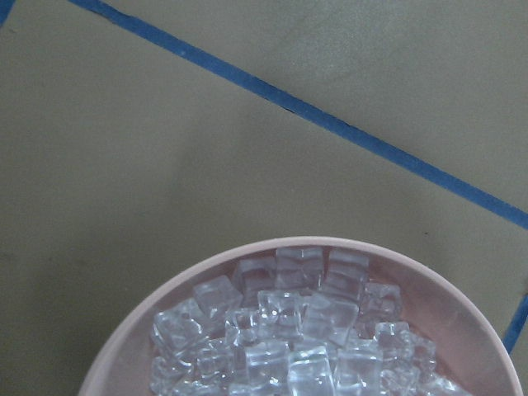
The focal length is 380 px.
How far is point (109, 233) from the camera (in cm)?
25.2
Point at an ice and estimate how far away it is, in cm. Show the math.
Location: (308, 366)
Endpoints: (288, 371), (330, 371)
Apparent size = 330 - 288 = 42 px
Actual size ≈ 2.2 cm
Distance from the camera = focal length * actual size / apparent size = 380 * 2.2 / 42 = 19.9 cm
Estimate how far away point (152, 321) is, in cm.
19.7
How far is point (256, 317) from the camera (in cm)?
20.1
